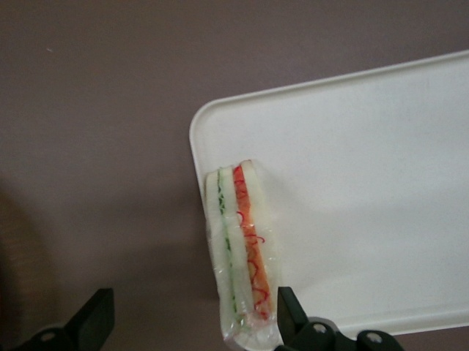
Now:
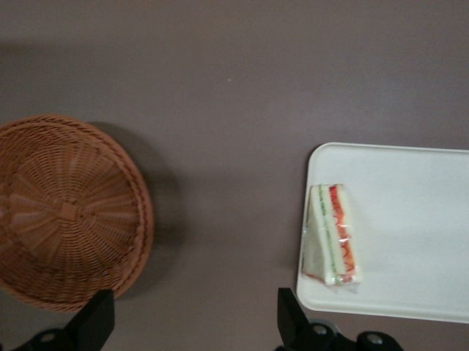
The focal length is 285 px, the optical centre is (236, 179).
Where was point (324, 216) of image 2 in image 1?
[223, 215]
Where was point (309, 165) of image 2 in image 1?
[192, 144]
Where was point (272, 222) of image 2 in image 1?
[170, 239]
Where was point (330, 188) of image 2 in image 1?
[234, 169]
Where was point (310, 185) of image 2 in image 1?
[204, 172]
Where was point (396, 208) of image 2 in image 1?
[342, 176]
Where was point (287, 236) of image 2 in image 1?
[196, 254]
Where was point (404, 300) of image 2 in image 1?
[393, 308]
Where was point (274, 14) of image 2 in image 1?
out of view
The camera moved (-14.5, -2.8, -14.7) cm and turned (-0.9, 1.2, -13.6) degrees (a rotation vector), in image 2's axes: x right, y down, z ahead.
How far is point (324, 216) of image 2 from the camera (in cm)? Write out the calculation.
Match in image 1: (223, 215)
Lens distortion: small
With the camera's turn undone = (223, 215) rotated by (0.9, -1.2, 13.6) degrees = (210, 206)
Shift in x = 210 - 324 = -114 px
Pixels from centre = 210 - 236 = -26 px
Depth = (focal length * move right - pixels from centre * move ahead) / shift = (285 * (-14.5) - (-26) * (-14.7)) / (-114) = (-4132.5 - 382.2) / (-114) = -4514.7 / (-114) = 39.6 cm
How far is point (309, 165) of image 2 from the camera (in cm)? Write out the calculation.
Match in image 1: (192, 144)
Lens distortion: small
With the camera's turn undone = (192, 144) rotated by (0.9, -1.2, 13.6) degrees = (196, 129)
Shift in x = 196 - 309 = -113 px
Pixels from centre = 196 - 236 = -40 px
Depth = (focal length * move right - pixels from centre * move ahead) / shift = (285 * (-14.5) - (-40) * (-14.7)) / (-113) = (-4132.5 - 588) / (-113) = -4720.5 / (-113) = 41.8 cm
